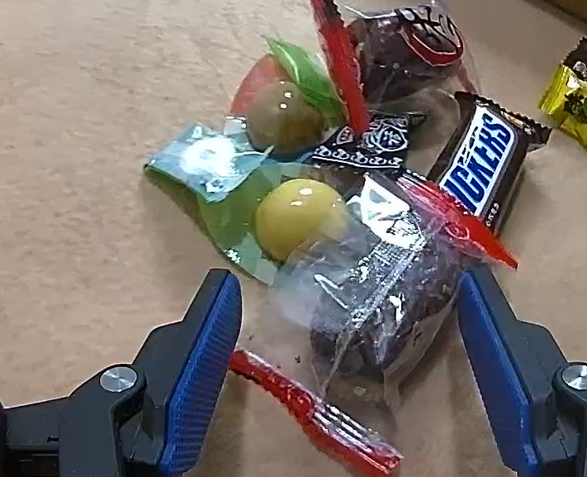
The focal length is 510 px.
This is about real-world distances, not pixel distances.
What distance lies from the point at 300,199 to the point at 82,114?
0.311 feet

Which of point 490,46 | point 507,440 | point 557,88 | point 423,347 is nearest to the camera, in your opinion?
point 507,440

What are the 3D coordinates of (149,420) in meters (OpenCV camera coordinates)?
(-0.024, 0.030, 0.078)

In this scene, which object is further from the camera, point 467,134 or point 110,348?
point 467,134

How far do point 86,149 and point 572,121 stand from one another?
19.2 cm

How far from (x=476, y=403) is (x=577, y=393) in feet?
0.240

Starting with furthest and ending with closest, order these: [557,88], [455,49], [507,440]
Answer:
[557,88]
[455,49]
[507,440]

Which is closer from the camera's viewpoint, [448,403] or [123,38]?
[448,403]

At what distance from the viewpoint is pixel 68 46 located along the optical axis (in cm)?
19.3

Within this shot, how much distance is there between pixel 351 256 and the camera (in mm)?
133

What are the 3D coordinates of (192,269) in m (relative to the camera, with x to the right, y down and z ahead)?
(-0.031, 0.010, 0.153)

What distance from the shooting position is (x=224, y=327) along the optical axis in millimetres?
110

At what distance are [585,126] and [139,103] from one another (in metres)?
0.180

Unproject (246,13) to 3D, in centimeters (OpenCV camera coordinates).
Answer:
(-2.3, -9.8, 20.8)

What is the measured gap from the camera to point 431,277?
127 mm

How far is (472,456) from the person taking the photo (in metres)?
0.129

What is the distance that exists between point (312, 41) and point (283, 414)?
0.485ft

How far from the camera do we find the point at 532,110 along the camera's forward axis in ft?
0.631

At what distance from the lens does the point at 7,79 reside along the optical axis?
18.3 centimetres

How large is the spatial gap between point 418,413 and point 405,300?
0.037 meters

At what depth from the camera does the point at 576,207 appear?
0.171 metres

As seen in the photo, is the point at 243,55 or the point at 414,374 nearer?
the point at 414,374

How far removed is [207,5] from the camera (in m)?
0.210
